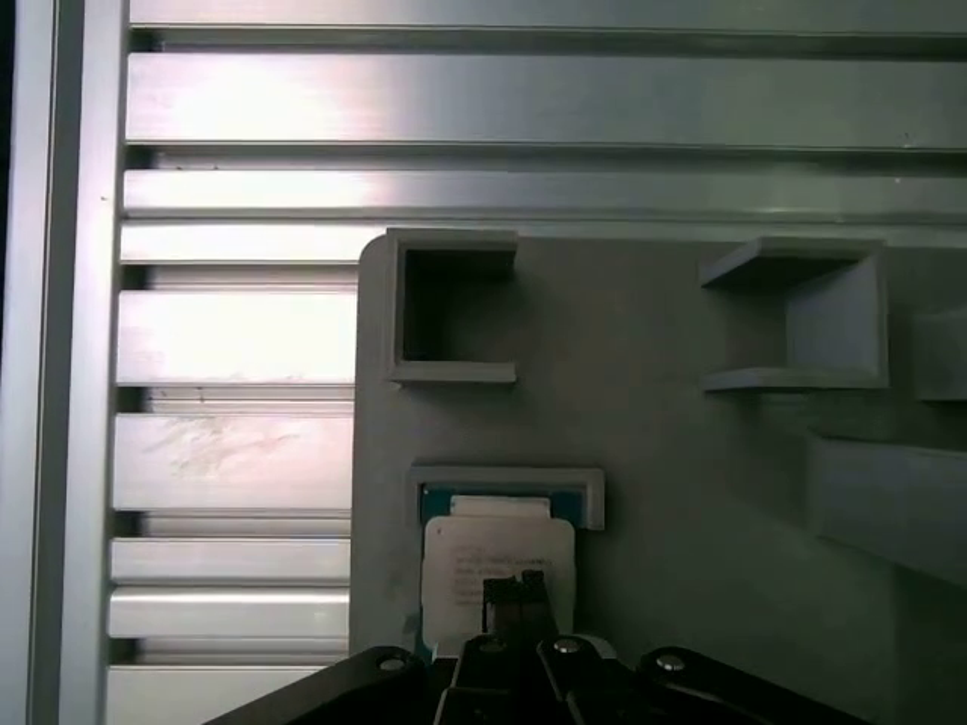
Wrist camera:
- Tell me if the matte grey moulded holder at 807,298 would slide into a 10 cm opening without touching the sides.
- yes
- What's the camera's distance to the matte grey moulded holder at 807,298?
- 175 mm
